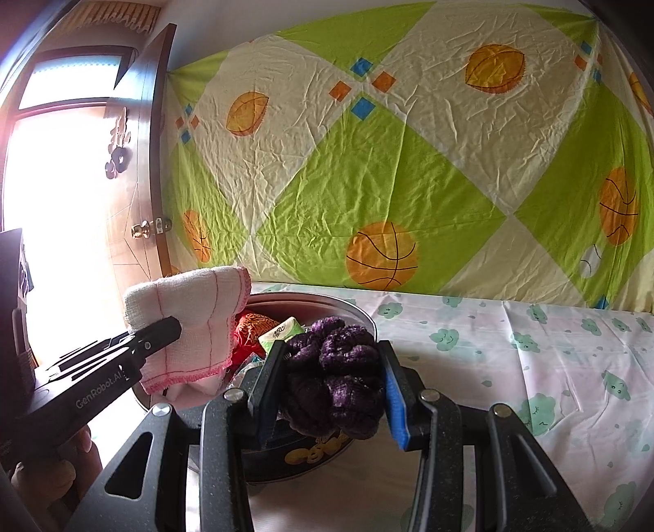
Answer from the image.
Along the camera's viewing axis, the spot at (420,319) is 0.395 m out.
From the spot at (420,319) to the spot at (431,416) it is 0.352 m.
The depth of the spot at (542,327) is 0.295 m.
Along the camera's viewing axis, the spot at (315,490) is 0.137 m out.
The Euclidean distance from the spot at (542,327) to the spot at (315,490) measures 0.399 m.
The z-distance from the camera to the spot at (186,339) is 0.166 m.
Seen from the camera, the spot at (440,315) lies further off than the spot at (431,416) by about 0.334 m.
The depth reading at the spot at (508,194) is 0.334 m.
